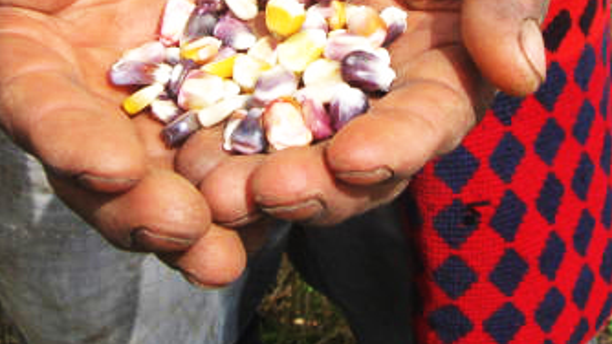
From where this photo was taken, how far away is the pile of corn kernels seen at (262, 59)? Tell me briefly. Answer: The pile of corn kernels seen at (262, 59) lies at roughly 25.0 in from the camera.
